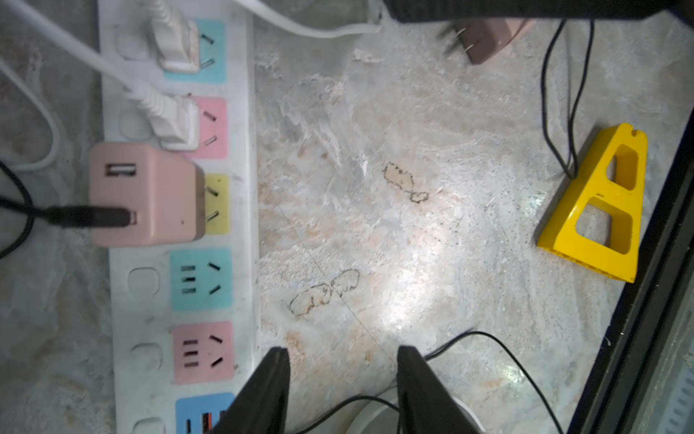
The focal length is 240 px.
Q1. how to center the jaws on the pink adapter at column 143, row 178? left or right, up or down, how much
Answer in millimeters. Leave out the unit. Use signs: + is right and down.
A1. [-81, -58]

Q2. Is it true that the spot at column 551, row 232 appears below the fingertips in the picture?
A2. no

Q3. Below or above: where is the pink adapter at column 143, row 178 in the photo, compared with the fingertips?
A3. above

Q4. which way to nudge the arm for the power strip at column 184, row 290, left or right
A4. left

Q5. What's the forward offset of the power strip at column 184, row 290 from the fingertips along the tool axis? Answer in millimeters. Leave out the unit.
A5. 49

